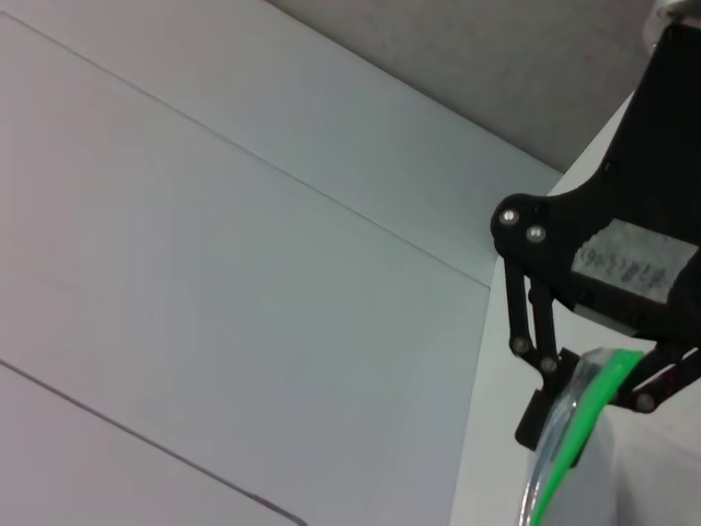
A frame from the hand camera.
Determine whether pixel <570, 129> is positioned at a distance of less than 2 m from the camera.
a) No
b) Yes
b
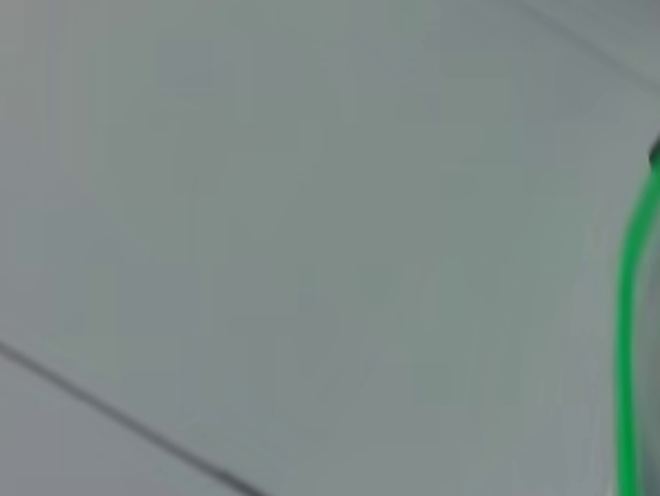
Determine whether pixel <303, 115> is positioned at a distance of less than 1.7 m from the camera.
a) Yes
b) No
a
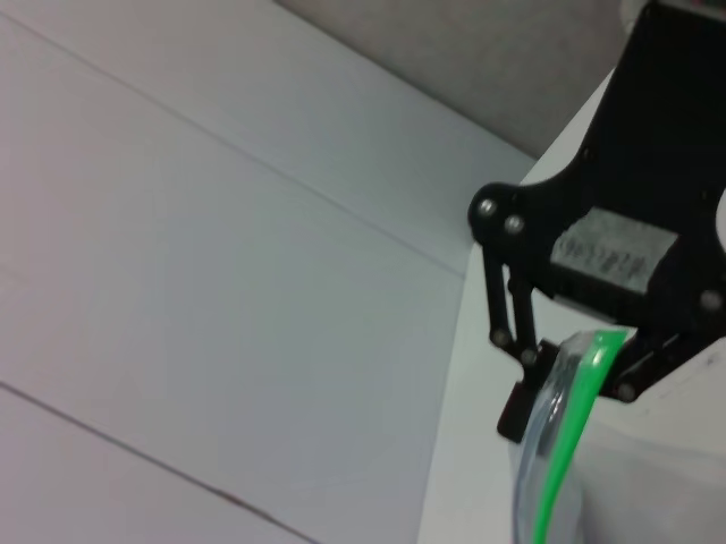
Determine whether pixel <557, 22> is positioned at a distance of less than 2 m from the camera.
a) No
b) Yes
b
